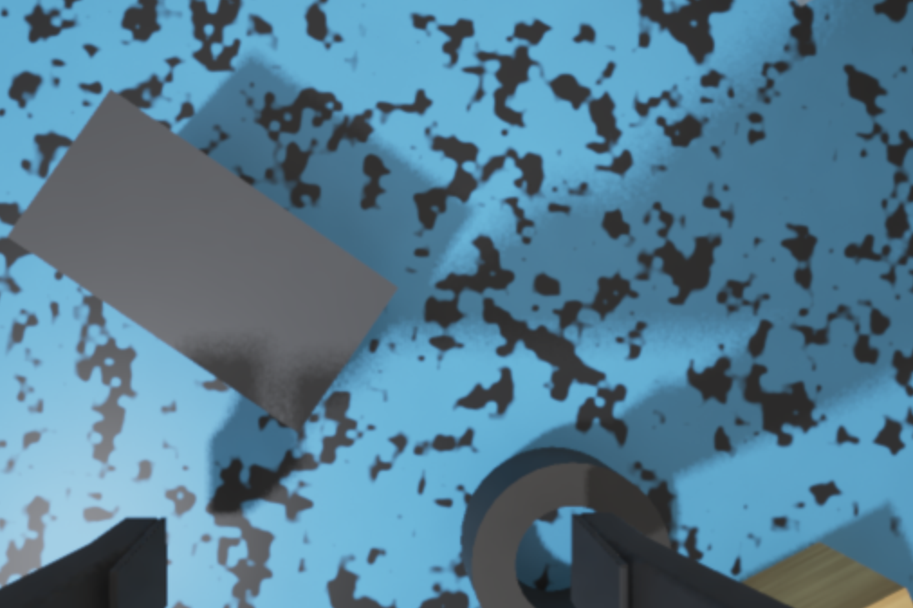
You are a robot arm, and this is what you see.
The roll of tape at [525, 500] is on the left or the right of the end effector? right
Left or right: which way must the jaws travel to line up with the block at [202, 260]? left
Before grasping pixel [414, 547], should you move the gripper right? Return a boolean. true
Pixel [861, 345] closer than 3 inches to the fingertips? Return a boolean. false
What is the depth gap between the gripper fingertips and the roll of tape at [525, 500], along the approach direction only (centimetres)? 1.5 centimetres
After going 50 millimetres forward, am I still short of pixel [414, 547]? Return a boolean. false
